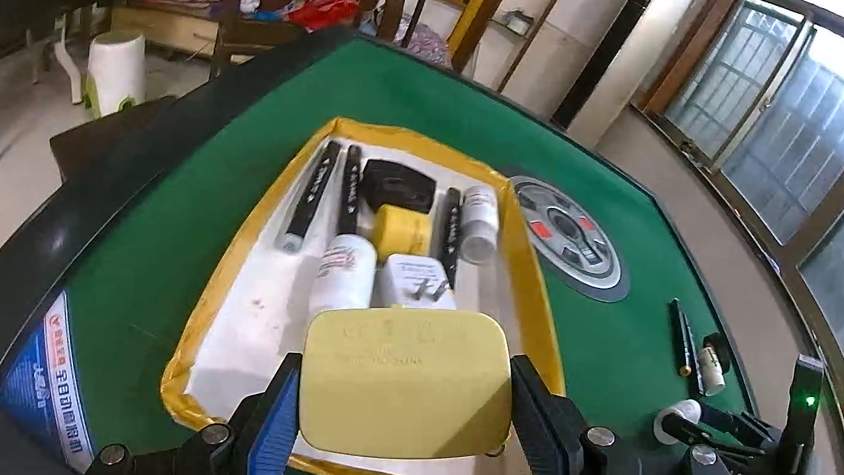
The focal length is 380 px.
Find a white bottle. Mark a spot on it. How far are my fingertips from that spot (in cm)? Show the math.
Where the fingertips would meet: at (405, 358), depth ≈ 13.1 cm
White bottle: at (345, 276), depth ≈ 20.7 cm
Ahead = object depth - fingertip depth = 20.7 - 13.1 = 7.6 cm
Right of the fingertips ≈ -3.3 cm
Down from the fingertips ≈ -2.6 cm
Total distance = sqrt(ahead^2 + right^2 + down^2) = sqrt(7.6^2 + (-3.3)^2 + (-2.6)^2) = 8.7 cm
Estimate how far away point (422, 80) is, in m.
0.609
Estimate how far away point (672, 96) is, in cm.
163.4
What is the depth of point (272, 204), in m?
0.229
